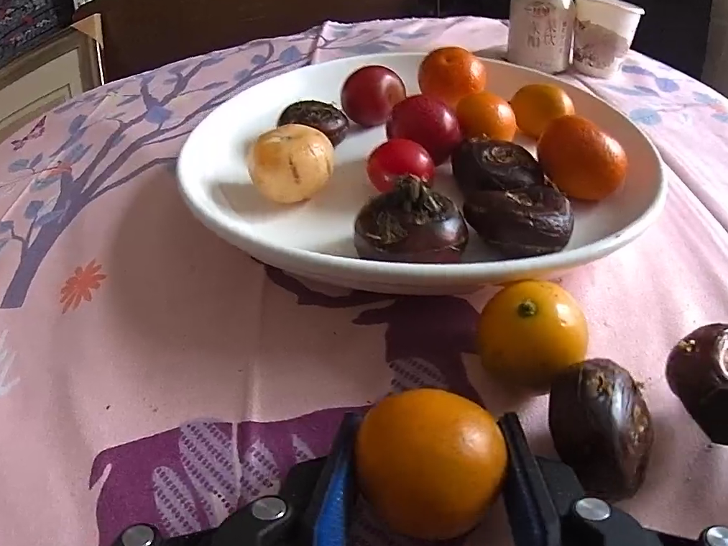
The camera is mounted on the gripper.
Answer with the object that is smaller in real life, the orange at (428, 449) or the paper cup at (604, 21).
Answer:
The orange.
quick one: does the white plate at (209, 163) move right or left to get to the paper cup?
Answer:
Right.
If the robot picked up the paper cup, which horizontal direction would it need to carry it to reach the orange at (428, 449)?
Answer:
Left.
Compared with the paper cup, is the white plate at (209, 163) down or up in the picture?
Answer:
Down.
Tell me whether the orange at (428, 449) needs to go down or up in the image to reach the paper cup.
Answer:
Up.
